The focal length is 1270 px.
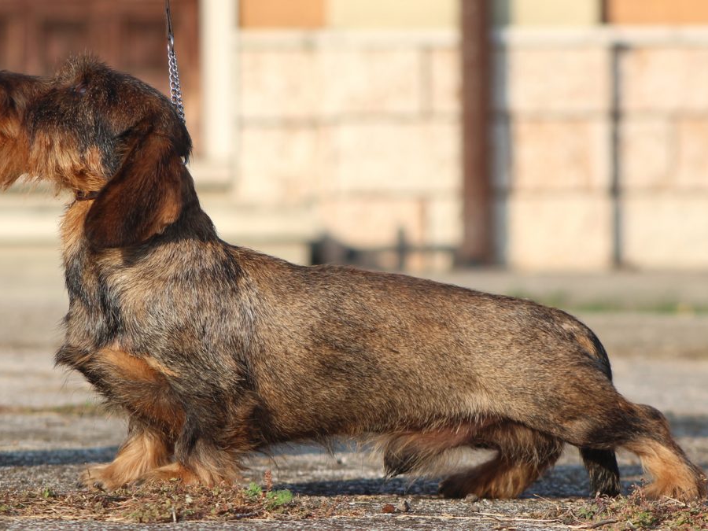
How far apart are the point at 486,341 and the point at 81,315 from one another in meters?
1.29

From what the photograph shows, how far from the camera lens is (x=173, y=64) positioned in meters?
4.59

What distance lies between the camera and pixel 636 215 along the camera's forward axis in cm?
1055

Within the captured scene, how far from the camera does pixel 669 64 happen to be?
10.5 metres

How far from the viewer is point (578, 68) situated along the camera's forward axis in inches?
408

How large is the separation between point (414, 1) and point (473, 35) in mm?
607

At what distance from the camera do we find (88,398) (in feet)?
20.4

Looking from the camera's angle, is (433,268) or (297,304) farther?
(433,268)

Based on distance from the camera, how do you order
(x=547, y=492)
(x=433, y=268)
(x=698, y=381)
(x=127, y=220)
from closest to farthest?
(x=127, y=220) → (x=547, y=492) → (x=698, y=381) → (x=433, y=268)

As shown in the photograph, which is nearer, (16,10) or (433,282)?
(433,282)

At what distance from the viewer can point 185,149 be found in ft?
13.4

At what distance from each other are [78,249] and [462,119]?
655cm

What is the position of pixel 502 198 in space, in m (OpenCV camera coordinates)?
(1.22, -0.55, 10.43)

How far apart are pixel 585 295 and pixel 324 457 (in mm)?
4452

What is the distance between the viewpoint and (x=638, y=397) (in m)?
6.48

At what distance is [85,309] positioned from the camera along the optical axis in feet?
13.0

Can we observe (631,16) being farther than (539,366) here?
Yes

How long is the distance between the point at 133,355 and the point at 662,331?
5.14m

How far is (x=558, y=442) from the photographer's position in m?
4.16

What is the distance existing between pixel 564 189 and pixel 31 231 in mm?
4281

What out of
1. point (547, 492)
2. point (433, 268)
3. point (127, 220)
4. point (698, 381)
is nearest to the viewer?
point (127, 220)

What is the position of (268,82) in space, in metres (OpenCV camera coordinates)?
(-0.70, -1.51, 10.43)

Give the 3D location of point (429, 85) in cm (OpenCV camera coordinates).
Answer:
(61, -147, 1035)
